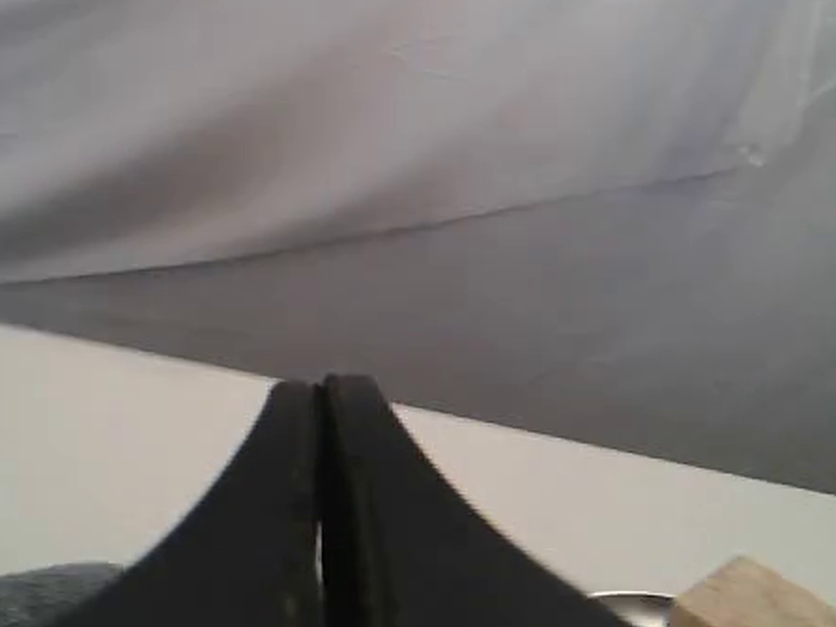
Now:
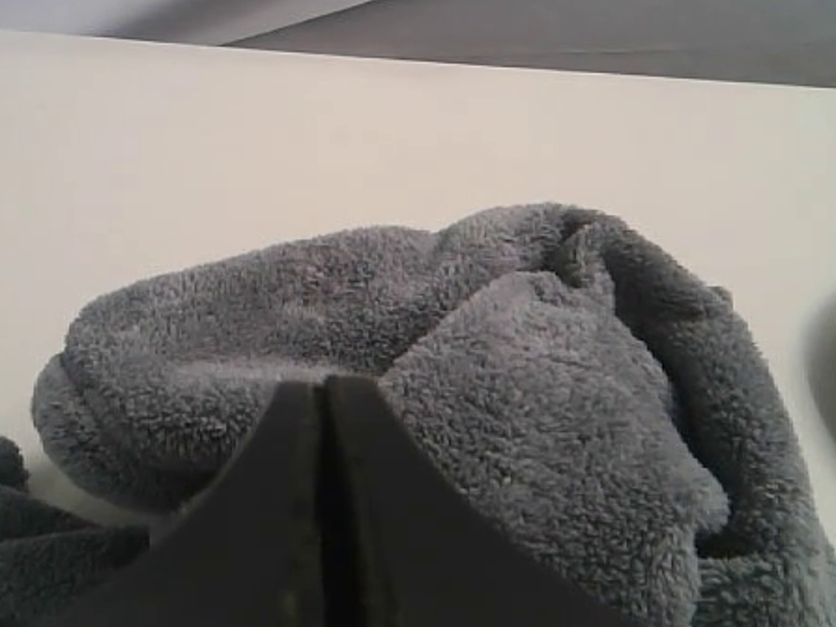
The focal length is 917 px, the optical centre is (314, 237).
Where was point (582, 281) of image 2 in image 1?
out of view
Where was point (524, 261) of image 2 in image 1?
hidden
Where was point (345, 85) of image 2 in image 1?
[89, 382]
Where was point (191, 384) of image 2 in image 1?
out of view
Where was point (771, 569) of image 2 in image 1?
out of view
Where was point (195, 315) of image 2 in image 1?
out of view
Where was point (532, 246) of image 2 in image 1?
hidden
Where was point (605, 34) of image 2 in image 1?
[345, 343]
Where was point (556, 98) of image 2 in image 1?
hidden
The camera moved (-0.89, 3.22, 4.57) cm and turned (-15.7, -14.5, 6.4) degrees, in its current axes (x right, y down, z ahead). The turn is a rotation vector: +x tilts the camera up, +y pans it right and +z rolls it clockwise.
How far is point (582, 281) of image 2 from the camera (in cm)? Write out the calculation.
Match in image 1: out of view, so can't triangulate
Depth ≈ 29.3 cm
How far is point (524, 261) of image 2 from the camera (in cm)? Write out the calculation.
Match in image 1: hidden, so can't triangulate
Depth ≈ 30.3 cm
